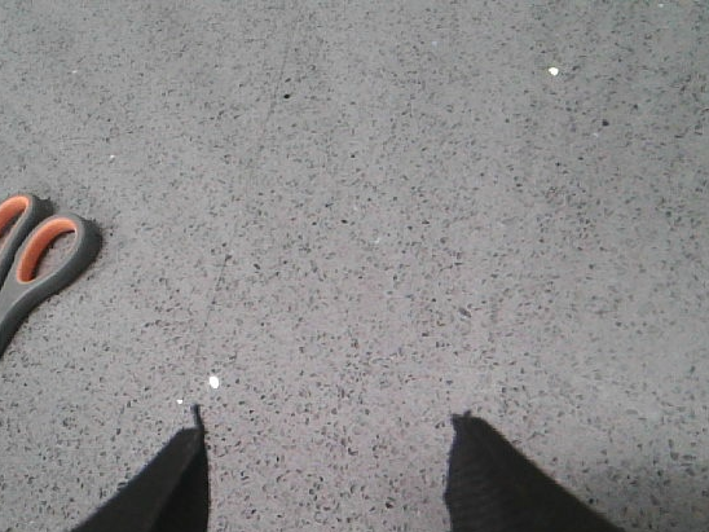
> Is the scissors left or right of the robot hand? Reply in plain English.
Should be left.
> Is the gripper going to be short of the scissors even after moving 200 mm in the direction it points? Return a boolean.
True
